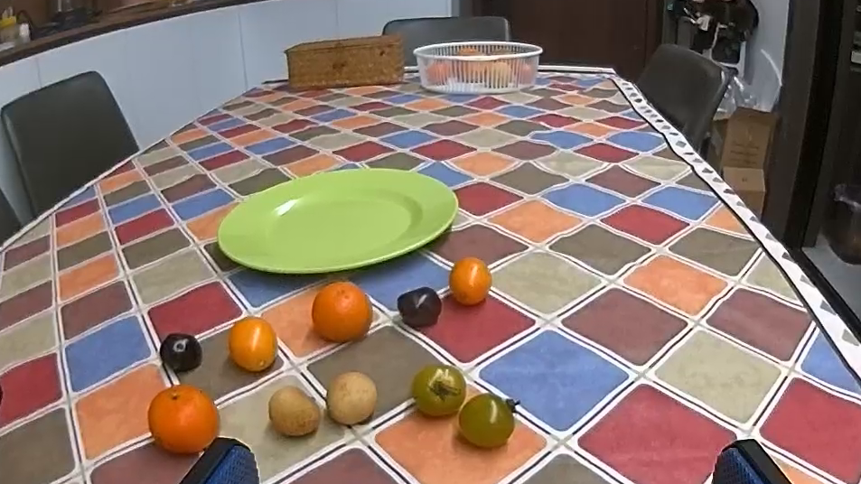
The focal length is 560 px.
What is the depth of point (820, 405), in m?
0.295
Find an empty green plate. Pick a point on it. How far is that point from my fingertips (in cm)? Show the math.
Where the fingertips would meet: at (490, 430), depth ≈ 12.9 cm
Empty green plate: at (336, 221), depth ≈ 51.3 cm
Ahead = object depth - fingertip depth = 51.3 - 12.9 = 38.4 cm
Right of the fingertips ≈ -14.2 cm
Down from the fingertips ≈ -8.8 cm
Total distance = √(ahead² + right² + down²) = √(38.4² + (-14.2)² + (-8.8)²) = 41.9 cm
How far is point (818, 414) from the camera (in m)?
0.289
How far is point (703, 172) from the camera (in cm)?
63.3
